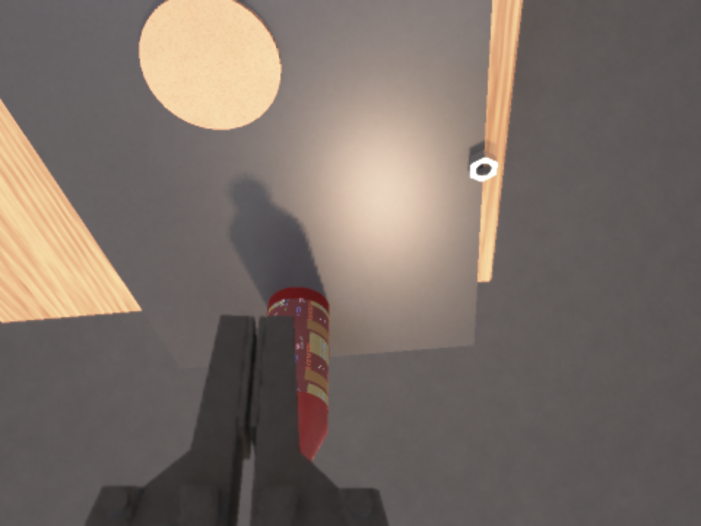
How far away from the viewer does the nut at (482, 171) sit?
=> 412 mm.
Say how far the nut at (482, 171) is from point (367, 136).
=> 95 mm.
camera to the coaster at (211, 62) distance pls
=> 341 mm.
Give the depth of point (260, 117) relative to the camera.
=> 376 mm.
